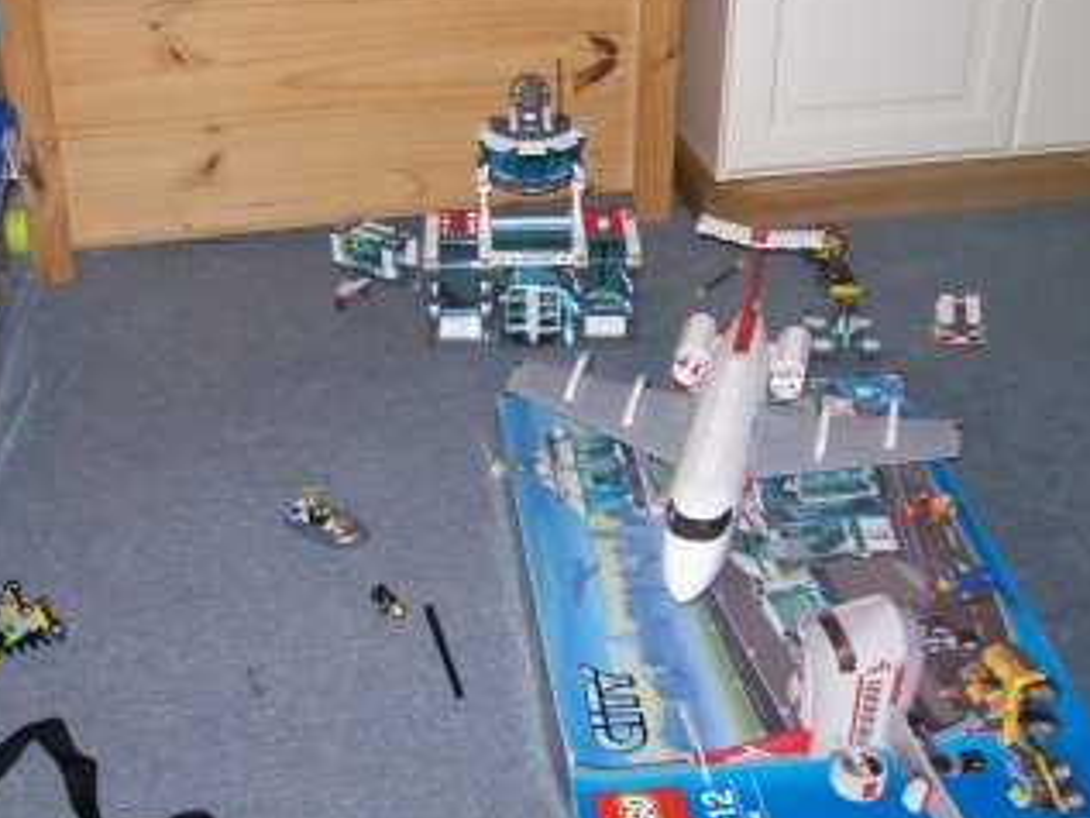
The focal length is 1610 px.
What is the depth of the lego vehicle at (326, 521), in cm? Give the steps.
Edge pixels: (292, 501), (362, 543)
Physical size ≈ 8.2 cm
Size in pixels = √((362 - 292)² + (543 - 501)²) = 82 px
Distance from the camera = focal length · physical size / size in pixels = 1610 · 8.2 / 82 = 161.0 cm
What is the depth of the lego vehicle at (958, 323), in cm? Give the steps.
Edge pixels: (930, 328), (987, 328)
Physical size ≈ 6.7 cm
Size in pixels = 987 - 930 = 57 px
Distance from the camera = focal length · physical size / size in pixels = 1610 · 6.7 / 57 = 189.2 cm
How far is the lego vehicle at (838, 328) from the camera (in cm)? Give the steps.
Edge pixels: (809, 336), (878, 336)
Physical size ≈ 8.1 cm
Size in pixels = 878 - 809 = 69 px
Distance from the camera = focal length · physical size / size in pixels = 1610 · 8.1 / 69 = 189.0 cm
